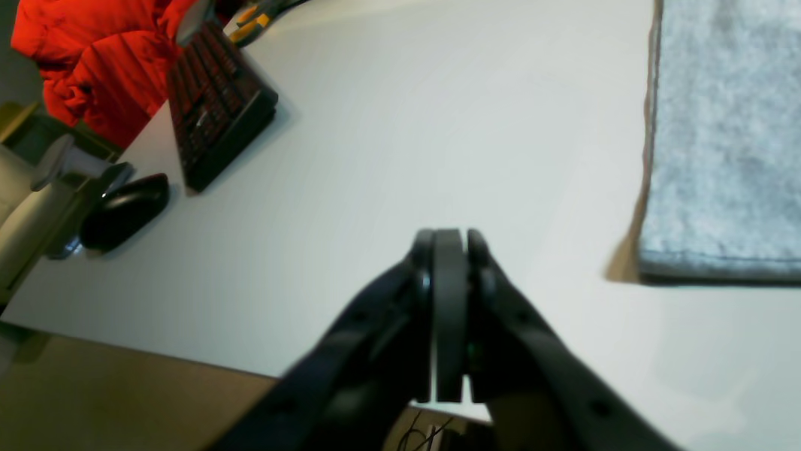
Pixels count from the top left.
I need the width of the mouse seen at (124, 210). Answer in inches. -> Roughly 1.9 inches.
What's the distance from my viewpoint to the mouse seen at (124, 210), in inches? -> Roughly 16.1 inches.
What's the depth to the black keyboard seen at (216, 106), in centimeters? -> Roughly 41.5 centimeters.
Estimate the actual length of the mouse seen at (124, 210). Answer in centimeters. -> Roughly 10.9 centimeters.
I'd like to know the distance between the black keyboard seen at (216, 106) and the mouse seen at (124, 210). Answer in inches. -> Roughly 5.5 inches.
